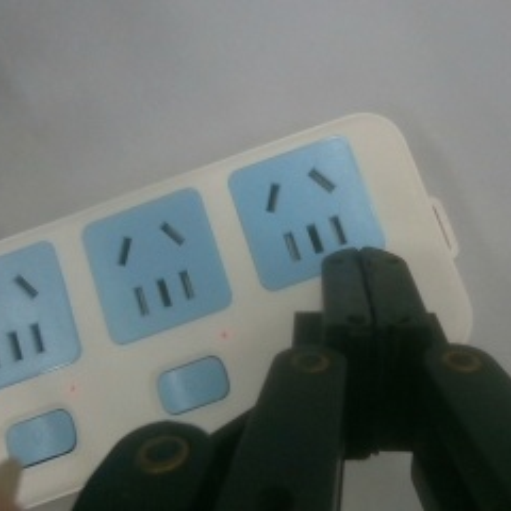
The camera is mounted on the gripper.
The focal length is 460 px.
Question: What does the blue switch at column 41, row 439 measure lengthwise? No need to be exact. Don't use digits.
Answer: Eighteen millimetres.

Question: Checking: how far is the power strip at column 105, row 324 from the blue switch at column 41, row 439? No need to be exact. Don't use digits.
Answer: Thirty-three millimetres.

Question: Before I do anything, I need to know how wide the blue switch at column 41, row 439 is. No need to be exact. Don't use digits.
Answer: Eleven millimetres.

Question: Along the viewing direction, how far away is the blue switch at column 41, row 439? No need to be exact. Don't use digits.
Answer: One hundred eighteen millimetres.

